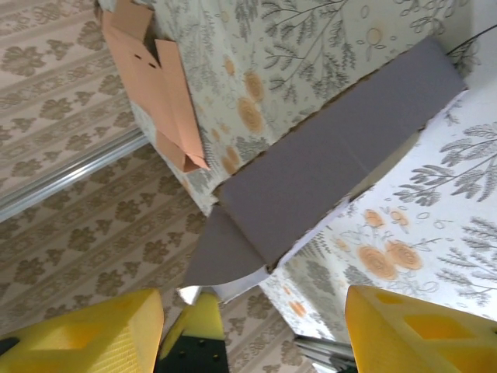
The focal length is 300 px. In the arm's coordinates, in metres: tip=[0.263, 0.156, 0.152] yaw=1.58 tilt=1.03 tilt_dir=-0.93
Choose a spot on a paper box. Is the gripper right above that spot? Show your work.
Paper box: at (334, 148)
Spot straight below the gripper: (491, 109)
Offset right in the picture ≈ -0.022 m
Offset up in the picture ≈ 0.015 m (measured in the arm's xy plane; from this camera angle, the point appears below the landing spot)
Picture right, in the arm's axes = (cos(yaw), sin(yaw)) = (cos(1.58), sin(1.58)) = (-0.009, 1.000)
Picture up, in the arm's axes = (-sin(yaw), cos(yaw)) = (-1.000, -0.009)
Move = offset right × picture right + offset up × picture up = -0.022 × (-0.009, 1.000) + 0.015 × (-1.000, -0.009) = (-0.015, -0.022) m
Goal = tip + move = (0.263, 0.156) + (-0.015, -0.022) = (0.248, 0.134) m
Distance to move = √((-0.015)² + (-0.022)²) = 0.027 m
Lined up (within 0.02 m)? 0.027 ≥ 0.02, so no
